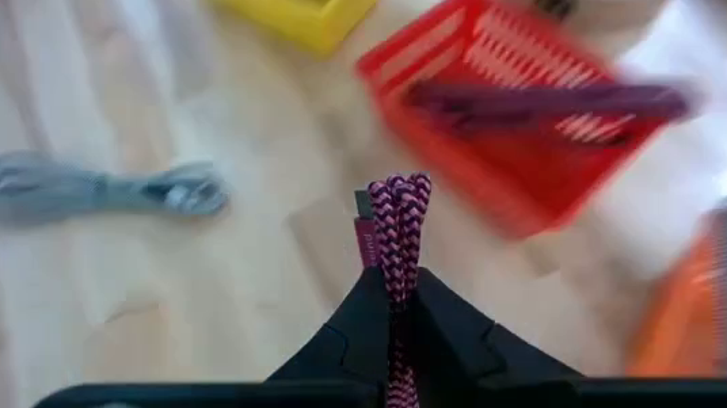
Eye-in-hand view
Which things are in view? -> I can see a pink and black braided cable in my gripper, a bundled grey-blue cable, a red basket with a long purple item in it, a yellow container and an orange object on a wooden surface.
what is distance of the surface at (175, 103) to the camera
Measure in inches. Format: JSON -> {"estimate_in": 13.1}
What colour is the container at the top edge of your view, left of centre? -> It is yellow.
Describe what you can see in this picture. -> A black gripper holds a patterned braided cable above a light wooden surface, with a bundled cable and some colourful plastic containers blurred in the background.
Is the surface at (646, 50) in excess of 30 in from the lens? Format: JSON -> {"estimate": false}
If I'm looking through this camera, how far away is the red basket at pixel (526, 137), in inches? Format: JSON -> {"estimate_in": 11.9}
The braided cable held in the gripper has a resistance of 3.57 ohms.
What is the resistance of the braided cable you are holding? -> 3.57 ohms
